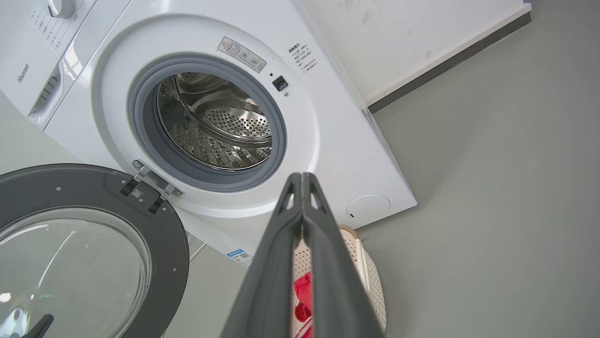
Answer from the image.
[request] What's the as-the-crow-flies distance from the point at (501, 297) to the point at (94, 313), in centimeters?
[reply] 80.1cm.
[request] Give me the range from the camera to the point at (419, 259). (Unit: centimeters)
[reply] 54.1cm.
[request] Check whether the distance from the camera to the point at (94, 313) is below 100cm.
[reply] Yes.
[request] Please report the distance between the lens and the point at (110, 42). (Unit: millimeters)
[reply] 385mm.
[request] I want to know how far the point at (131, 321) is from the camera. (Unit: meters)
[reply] 0.490m.
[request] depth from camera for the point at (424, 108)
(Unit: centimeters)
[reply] 88.0cm.
